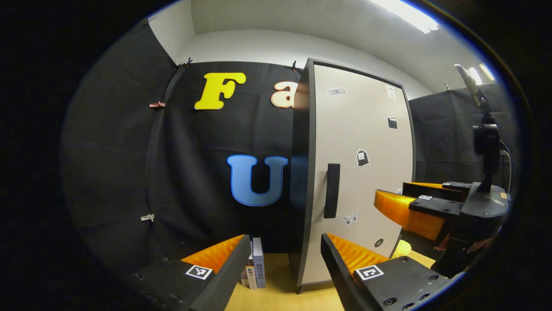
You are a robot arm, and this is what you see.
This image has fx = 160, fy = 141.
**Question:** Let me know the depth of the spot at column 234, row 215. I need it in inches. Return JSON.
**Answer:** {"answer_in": 29.9}

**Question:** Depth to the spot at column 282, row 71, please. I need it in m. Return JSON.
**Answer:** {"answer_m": 0.910}

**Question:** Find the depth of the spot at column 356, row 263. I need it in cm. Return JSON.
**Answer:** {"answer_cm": 7.3}

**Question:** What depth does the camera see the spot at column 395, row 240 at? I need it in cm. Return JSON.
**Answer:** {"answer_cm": 33.9}

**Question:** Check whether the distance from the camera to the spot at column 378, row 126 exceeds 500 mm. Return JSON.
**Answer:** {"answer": false}

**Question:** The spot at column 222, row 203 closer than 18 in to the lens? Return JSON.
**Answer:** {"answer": false}

